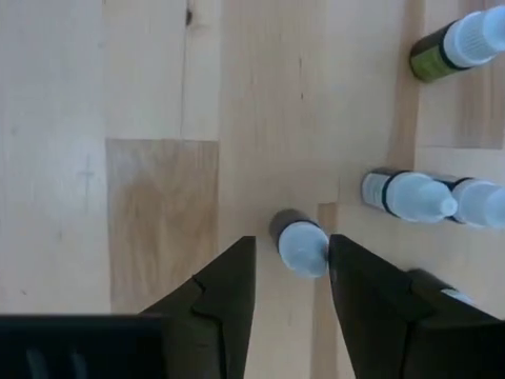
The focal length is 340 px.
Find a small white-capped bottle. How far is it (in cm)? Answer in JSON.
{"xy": [491, 208], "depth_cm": 11.6}
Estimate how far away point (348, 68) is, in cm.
14.6
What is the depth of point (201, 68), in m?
0.140
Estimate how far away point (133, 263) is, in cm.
14.7
